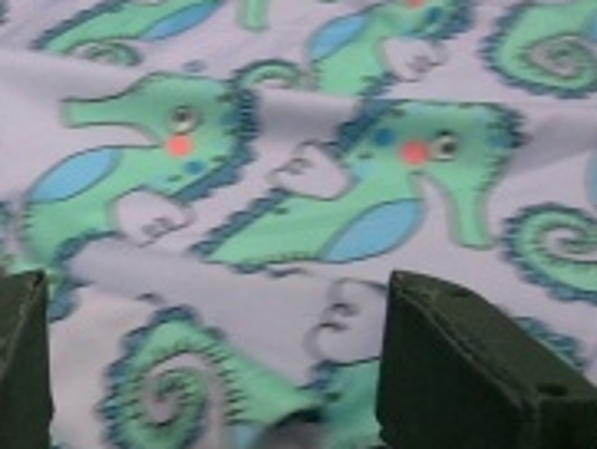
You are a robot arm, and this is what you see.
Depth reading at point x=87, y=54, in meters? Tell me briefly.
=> Estimated at 0.261 meters.
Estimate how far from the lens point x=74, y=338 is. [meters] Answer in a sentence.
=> It's roughly 0.163 meters from the lens.
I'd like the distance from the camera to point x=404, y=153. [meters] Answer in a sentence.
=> I'd estimate 0.242 meters.
